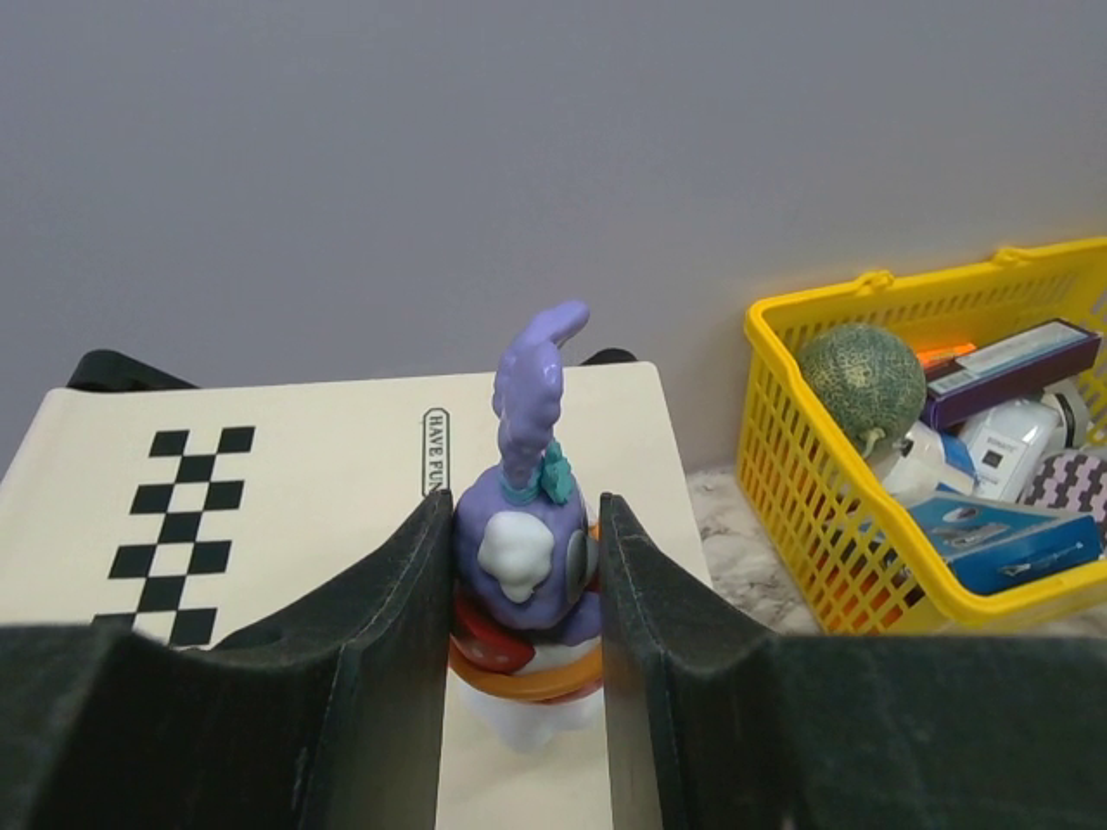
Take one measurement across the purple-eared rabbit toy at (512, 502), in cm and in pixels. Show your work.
Physical size: about 2.5 cm
Edges: (459, 502), (585, 502)
Size in pixels = 585 - 459 = 126 px
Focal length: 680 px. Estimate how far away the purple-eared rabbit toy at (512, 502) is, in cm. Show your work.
Depth = focal length * physical size / size in pixels = 680 * 2.5 / 126 = 13.5 cm
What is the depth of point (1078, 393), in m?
0.749
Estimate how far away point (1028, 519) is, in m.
0.488
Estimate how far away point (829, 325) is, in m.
0.654
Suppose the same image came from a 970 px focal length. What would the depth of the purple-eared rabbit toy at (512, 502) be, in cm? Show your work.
Depth = focal length * physical size / size in pixels = 970 * 2.5 / 126 = 19.2 cm
